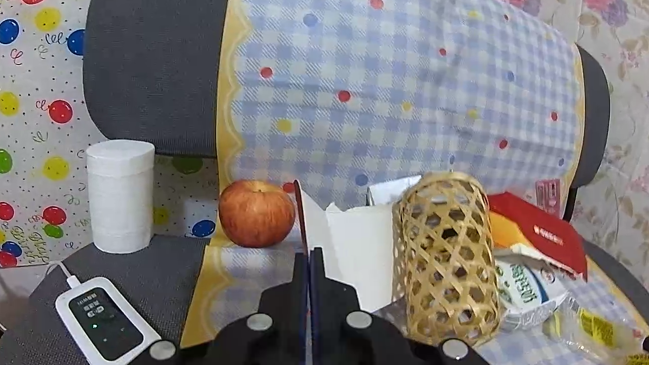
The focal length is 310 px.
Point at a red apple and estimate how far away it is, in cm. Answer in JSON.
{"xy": [255, 212], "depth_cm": 29.7}
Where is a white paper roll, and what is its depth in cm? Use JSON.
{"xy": [117, 165], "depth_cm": 24.2}
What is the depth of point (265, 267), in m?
0.291
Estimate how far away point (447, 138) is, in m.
0.352
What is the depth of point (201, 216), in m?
0.523
